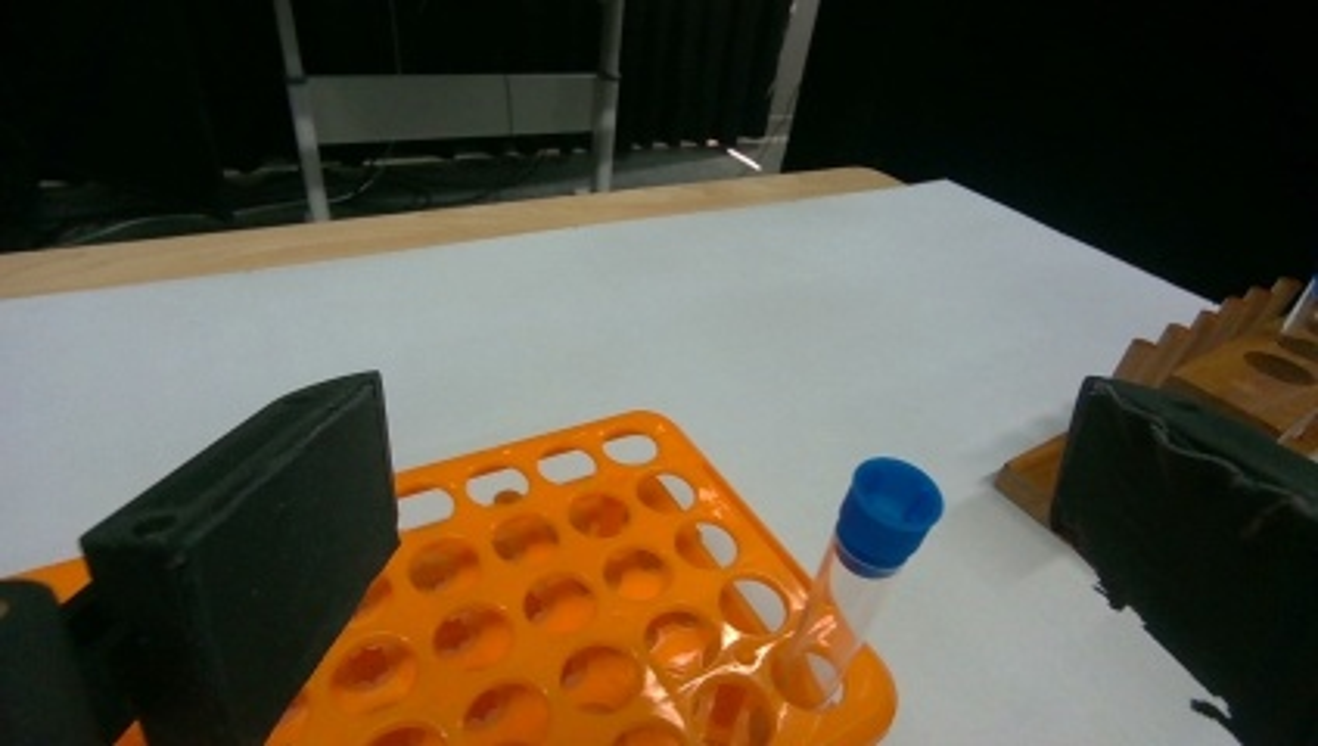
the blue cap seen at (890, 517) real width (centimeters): 1.5
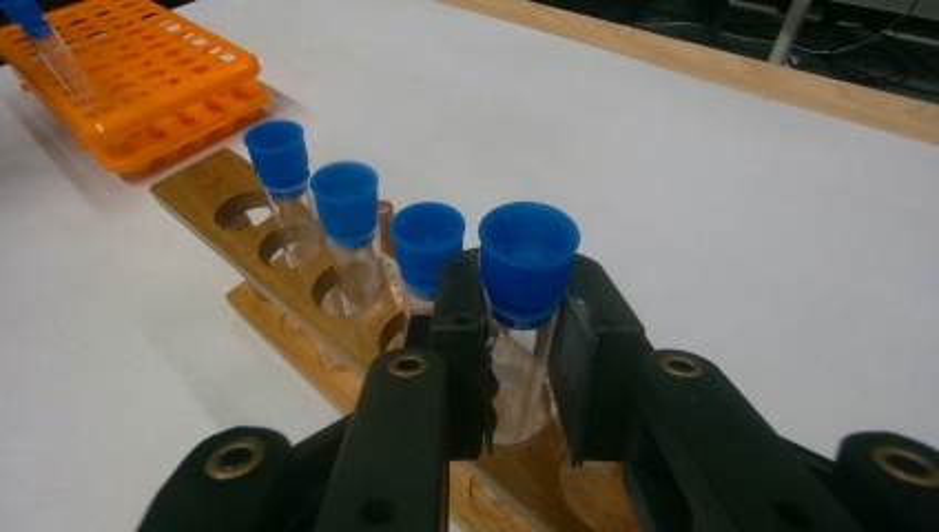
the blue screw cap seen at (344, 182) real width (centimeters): 1.4
